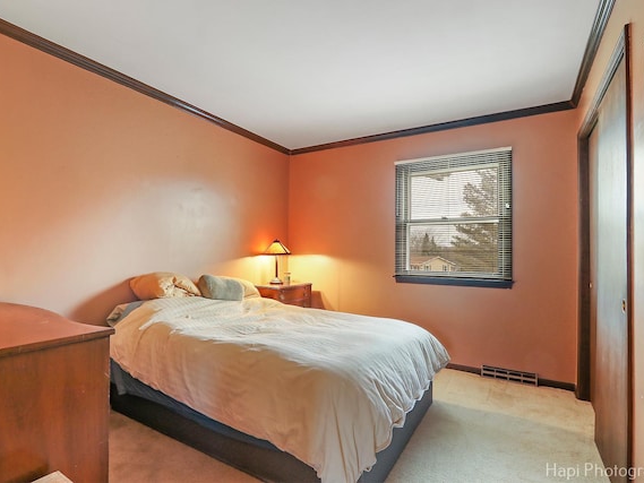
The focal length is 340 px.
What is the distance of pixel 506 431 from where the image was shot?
226cm

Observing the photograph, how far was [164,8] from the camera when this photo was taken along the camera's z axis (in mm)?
1938

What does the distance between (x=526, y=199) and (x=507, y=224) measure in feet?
0.92

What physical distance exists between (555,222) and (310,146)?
2842mm

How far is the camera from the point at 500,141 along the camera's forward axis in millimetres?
3313

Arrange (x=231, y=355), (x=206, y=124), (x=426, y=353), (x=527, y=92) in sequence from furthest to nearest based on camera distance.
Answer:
(x=206, y=124) > (x=527, y=92) > (x=426, y=353) > (x=231, y=355)

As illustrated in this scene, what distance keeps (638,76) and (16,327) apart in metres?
2.64

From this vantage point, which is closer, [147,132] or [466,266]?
[147,132]

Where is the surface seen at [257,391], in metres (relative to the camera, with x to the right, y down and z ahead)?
(-0.31, 0.73, 1.64)

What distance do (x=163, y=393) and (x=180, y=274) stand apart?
4.33ft

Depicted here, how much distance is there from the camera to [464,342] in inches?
134

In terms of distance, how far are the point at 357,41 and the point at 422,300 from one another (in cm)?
255

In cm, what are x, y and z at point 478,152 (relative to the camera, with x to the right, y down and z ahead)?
(156, -89, 339)

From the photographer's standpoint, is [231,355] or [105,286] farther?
[105,286]

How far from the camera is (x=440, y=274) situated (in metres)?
3.58

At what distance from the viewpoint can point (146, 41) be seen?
7.38ft

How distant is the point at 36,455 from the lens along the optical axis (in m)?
1.08

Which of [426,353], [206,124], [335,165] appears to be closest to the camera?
[426,353]

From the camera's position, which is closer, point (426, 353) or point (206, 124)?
point (426, 353)

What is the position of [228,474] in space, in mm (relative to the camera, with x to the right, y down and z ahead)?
(-495, 1230, 1792)

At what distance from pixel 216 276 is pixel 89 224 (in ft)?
3.76

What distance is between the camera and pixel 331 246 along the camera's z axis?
4.25 metres

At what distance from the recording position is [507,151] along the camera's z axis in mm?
3276
